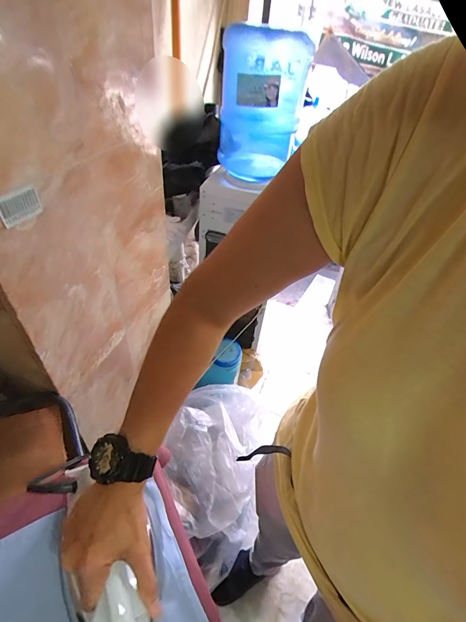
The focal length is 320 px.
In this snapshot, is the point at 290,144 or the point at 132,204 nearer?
the point at 132,204

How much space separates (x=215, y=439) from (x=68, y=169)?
824 millimetres

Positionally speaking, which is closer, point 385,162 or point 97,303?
point 385,162

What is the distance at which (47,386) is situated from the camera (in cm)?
58.9

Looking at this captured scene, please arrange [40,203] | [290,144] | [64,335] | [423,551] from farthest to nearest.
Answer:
[290,144]
[64,335]
[40,203]
[423,551]

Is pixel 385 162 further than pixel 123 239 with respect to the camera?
No

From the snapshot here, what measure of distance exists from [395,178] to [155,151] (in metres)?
0.56

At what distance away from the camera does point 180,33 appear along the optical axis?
2.03 m

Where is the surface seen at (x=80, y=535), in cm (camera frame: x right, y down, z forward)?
(-15.5, 22.7, 32.5)

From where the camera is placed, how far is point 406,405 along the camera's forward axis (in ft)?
0.68

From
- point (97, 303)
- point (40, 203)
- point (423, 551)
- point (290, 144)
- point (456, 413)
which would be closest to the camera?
point (456, 413)

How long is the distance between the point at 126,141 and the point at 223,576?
3.851 ft

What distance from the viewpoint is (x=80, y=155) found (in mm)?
469

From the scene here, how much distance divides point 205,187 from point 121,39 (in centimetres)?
63.8

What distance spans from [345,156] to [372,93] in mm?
35

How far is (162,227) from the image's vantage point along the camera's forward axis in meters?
0.75

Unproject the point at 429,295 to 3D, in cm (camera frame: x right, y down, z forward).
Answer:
(11.6, -0.9, 18.9)

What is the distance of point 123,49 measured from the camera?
48.4 cm

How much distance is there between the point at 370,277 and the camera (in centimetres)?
22.7

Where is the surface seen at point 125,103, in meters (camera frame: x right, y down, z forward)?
(-0.174, -0.335, 0.518)

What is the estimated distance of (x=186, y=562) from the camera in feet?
1.45

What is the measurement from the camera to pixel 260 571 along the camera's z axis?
0.99 meters

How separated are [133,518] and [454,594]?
0.935 feet
